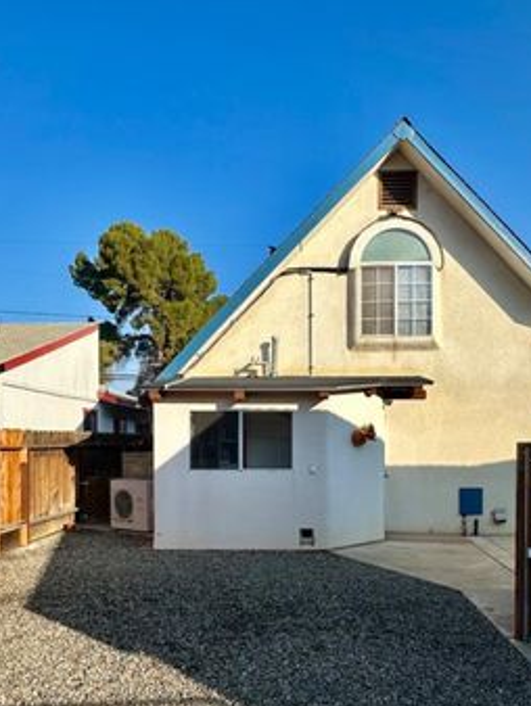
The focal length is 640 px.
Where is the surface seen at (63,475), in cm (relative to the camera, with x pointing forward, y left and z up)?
(1432, 452, -279)

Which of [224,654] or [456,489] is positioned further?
[456,489]

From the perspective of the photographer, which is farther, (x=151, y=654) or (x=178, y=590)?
(x=178, y=590)

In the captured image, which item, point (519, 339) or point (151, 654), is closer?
point (151, 654)

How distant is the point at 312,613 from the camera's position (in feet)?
22.7

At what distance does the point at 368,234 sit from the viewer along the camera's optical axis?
46.2ft

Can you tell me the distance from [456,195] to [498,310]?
2.54 meters

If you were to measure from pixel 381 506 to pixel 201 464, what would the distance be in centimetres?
387

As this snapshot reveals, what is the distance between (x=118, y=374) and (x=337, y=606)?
26494mm

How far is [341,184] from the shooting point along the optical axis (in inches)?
558

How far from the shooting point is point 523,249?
13.5m

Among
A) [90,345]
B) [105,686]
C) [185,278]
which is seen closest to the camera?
[105,686]

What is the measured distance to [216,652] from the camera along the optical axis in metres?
5.53

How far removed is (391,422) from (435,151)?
5.69m

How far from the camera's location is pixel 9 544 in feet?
38.7

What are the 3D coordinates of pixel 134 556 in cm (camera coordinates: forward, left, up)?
(1056, 222, -347)

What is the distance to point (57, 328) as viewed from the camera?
1924cm

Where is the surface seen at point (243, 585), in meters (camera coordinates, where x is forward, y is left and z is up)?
(8.30, 0.30, -3.16)

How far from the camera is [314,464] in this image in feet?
36.5

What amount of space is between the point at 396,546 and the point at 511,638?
5.81 metres

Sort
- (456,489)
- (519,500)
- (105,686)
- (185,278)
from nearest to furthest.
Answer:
1. (105,686)
2. (519,500)
3. (456,489)
4. (185,278)

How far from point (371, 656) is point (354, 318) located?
9269 millimetres

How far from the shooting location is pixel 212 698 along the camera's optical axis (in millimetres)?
4424
